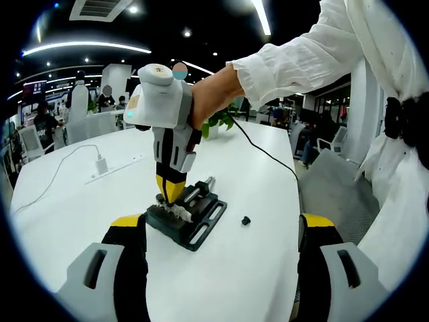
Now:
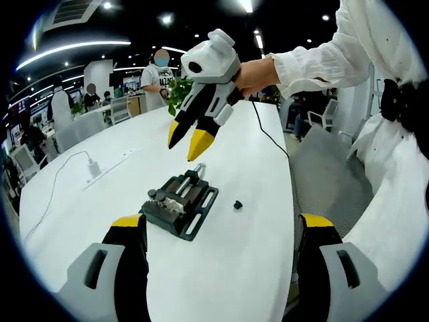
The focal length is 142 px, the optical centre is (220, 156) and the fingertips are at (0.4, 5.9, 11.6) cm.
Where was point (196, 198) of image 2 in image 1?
[204, 210]
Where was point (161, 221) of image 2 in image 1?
[166, 227]
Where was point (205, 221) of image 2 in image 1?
[211, 233]
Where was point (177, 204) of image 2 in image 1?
[185, 212]
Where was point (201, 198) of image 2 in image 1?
[209, 210]
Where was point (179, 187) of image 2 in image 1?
[189, 196]
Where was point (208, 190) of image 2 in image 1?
[216, 204]
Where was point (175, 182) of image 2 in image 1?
[185, 191]
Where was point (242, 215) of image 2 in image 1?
[249, 231]
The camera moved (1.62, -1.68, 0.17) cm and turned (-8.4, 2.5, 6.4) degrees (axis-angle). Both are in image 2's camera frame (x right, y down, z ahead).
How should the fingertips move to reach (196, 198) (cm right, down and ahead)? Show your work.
Same point in image 1: (204, 210)
Lens distortion: small
Corrected for the turn = (204, 210) rotated by (8.4, -2.5, -6.4) degrees = (203, 189)
Parallax in y = 189 - 198 = -9 px, too small to triangulate
Estimated depth ≈ 29.0 cm
Right of the camera ≈ -5.0 cm
Down from the camera ≈ 8.9 cm
Offset = (right, down, depth) - fingertips = (-5.0, 8.9, 29.0) - (0.4, 5.9, 11.6) = (-5.4, 3.0, 17.4) cm
If I closed now, would that point be between the fingertips? no
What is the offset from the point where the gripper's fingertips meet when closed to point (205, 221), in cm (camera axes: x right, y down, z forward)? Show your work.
Same point in image 1: (211, 233)
Lens distortion: too large to triangulate
Estimated depth ≈ 26.5 cm
Right of the camera ≈ -3.0 cm
Down from the camera ≈ 13.0 cm
Offset = (right, down, depth) - fingertips = (-3.0, 13.0, 26.5) - (0.4, 5.9, 11.6) = (-3.4, 7.1, 14.9) cm
If I closed now, would that point be between the fingertips? no
